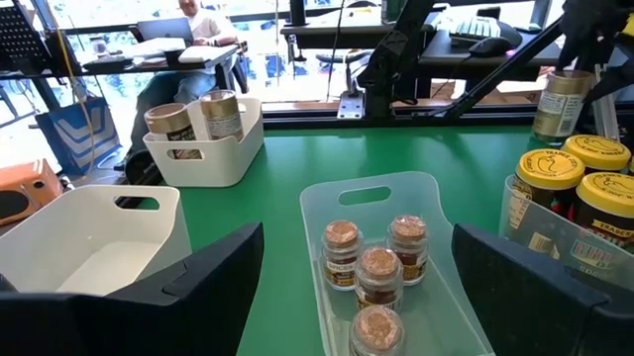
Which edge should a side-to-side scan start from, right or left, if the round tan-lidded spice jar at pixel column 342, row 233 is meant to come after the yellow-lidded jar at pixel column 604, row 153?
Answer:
Right
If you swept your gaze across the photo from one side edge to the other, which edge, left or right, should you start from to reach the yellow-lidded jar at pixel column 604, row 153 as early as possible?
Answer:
Right
